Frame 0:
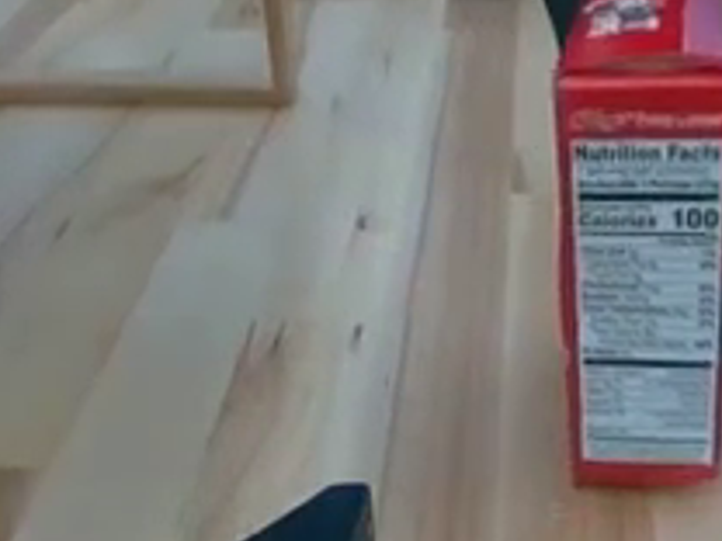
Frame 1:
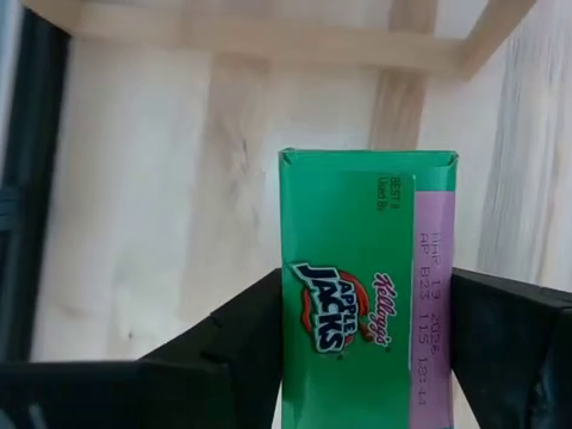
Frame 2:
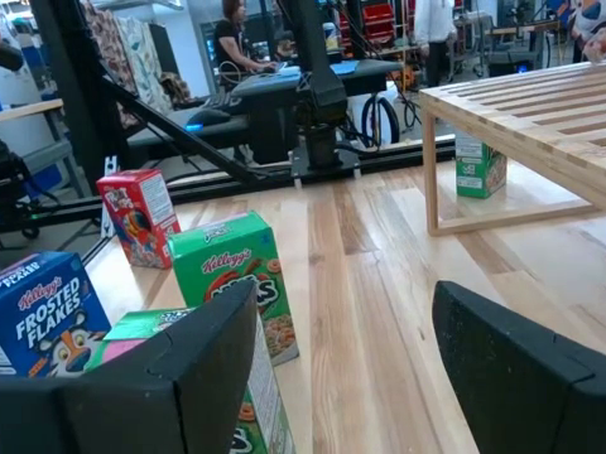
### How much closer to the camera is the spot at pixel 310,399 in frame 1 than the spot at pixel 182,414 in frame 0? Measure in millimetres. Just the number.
299

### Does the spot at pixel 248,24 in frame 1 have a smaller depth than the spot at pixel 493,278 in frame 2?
yes

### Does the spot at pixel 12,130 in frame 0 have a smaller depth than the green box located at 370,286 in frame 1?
no

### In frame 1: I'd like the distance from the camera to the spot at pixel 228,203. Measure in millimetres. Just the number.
256

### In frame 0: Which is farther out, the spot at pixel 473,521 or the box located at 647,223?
spot at pixel 473,521

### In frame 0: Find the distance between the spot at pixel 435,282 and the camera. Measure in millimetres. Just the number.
450

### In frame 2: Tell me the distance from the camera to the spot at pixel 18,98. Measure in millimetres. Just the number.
3226

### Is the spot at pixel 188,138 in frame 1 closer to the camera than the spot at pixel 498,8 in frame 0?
yes

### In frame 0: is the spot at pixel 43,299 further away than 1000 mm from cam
no

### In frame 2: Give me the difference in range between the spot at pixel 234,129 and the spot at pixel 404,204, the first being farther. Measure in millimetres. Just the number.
603

